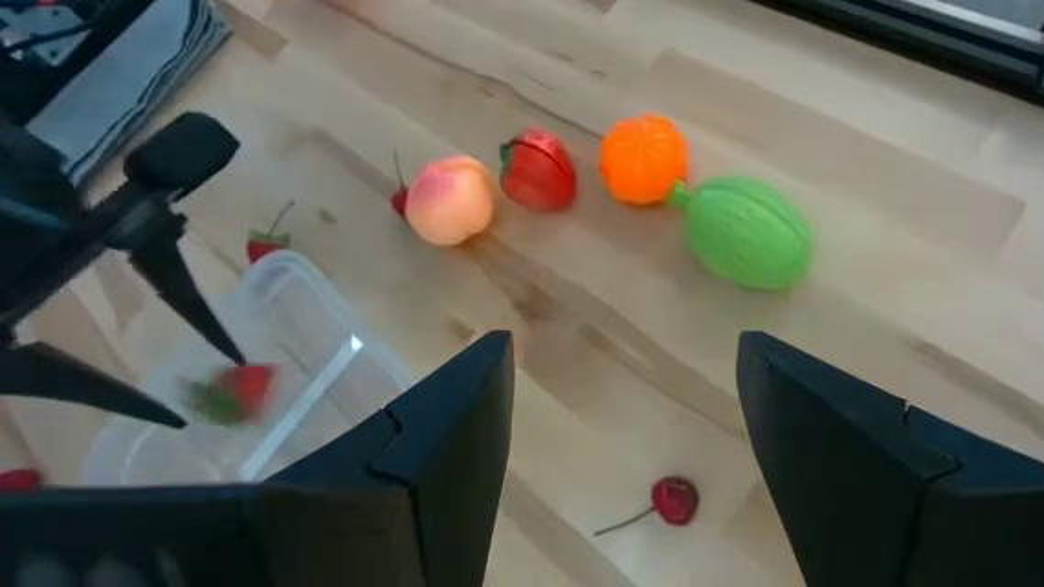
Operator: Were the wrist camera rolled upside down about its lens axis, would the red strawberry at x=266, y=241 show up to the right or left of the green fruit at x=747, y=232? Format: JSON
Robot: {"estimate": "right"}
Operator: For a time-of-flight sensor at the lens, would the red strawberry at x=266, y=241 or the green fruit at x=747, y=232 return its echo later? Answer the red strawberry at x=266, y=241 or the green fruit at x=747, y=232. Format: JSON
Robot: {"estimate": "the red strawberry"}
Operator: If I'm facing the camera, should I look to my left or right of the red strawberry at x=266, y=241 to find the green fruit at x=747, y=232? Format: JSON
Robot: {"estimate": "left"}
